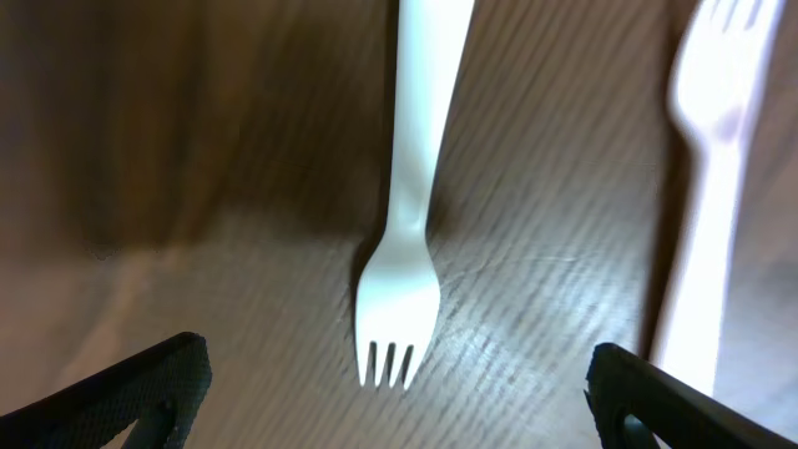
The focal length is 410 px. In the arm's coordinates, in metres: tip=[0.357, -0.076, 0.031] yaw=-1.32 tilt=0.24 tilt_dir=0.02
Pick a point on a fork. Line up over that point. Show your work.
Fork: at (397, 306)
Going straight down, the gripper lands at: (389, 312)
Offset right in the picture ≈ 0.003 m
Offset up in the picture ≈ 0.002 m
Picture right, in the arm's axes = (cos(yaw), sin(yaw)) = (cos(-1.32), sin(-1.32)) = (0.248, -0.969)
Picture up, in the arm's axes = (-sin(yaw), cos(yaw)) = (0.969, 0.248)
Move = offset right × picture right + offset up × picture up = 0.003 × (0.248, -0.969) + 0.002 × (0.969, 0.248) = (0.003, -0.002) m
Goal = tip + move = (0.357, -0.076) + (0.003, -0.002) = (0.360, -0.078) m
Distance to move = √(0.003² + (-0.002)²) = 0.004 m
Lined up before moving (within 0.02 m)? 0.004 < 0.02, so yes
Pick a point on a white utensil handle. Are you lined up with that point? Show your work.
White utensil handle: at (425, 82)
Going straight down, the gripper lands at: (389, 312)
Offset right in the picture ≈ 0.011 m
Offset up in the picture ≈ 0.071 m
Picture right, in the arm's axes = (cos(yaw), sin(yaw)) = (cos(-1.32), sin(-1.32)) = (0.248, -0.969)
Picture up, in the arm's axes = (-sin(yaw), cos(yaw)) = (0.969, 0.248)
Move = offset right × picture right + offset up × picture up = 0.011 × (0.248, -0.969) + 0.071 × (0.969, 0.248) = (0.072, 0.007) m
Goal = tip + move = (0.357, -0.076) + (0.072, 0.007) = (0.429, -0.069) m
Distance to move = √(0.072² + 0.007²) = 0.072 m
Lined up (within 0.02 m)? 0.072 ≥ 0.02, so no
